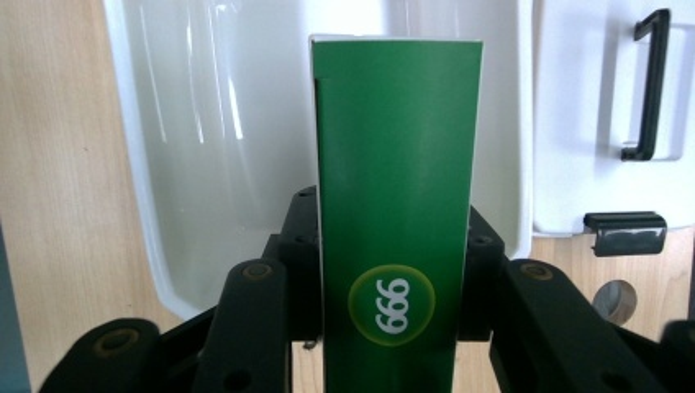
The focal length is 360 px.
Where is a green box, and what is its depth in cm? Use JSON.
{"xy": [397, 85], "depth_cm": 6.3}
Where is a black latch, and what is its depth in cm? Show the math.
Position in the image: (630, 233)
Edges: (625, 214), (626, 255)
Size in pixels = sqrt((626 - 625)^2 + (255 - 214)^2) = 41 px
Actual size ≈ 3.3 cm
Depth = focal length * actual size / size in pixels = 360 * 3.3 / 41 = 29.0 cm
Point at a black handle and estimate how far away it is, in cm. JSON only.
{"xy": [654, 25], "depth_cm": 24.8}
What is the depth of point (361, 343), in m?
0.077
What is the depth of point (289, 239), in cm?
8.3
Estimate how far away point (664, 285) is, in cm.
34.1
